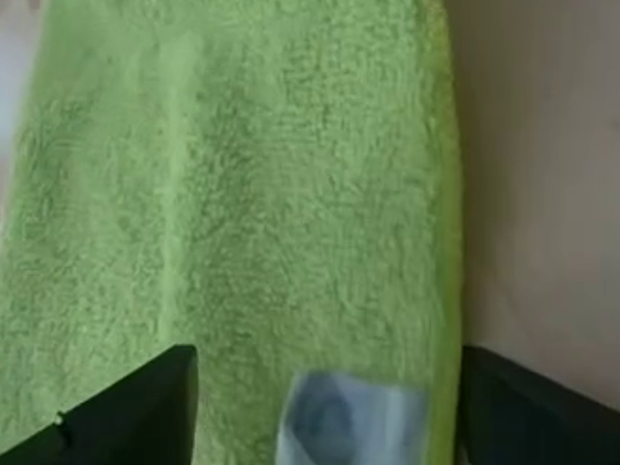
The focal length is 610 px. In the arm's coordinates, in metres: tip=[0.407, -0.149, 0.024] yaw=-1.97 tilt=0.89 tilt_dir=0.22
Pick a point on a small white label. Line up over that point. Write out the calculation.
Small white label: pixel (346, 437)
Spot straight below the gripper: (354, 378)
Error right in the image ≈ -0.003 m
Error up in the image ≈ -0.011 m
Image right, in the arm's axes = (cos(yaw), sin(yaw)) = (cos(-1.97), sin(-1.97)) = (-0.389, -0.921)
Image up, in the arm's axes = (-sin(yaw), cos(yaw)) = (0.921, -0.389)
Move = error right × image right + error up × image up = -0.003 × (-0.389, -0.921) + (-0.011) × (0.921, -0.389) = (-0.009, 0.007) m
Goal = tip + move = (0.407, -0.149) + (-0.009, 0.007) = (0.398, -0.142) m
Length of the move = √((-0.009)² + 0.007²) = 0.011 m
Lined up already (within 0.02 m)? 0.011 < 0.02, so yes
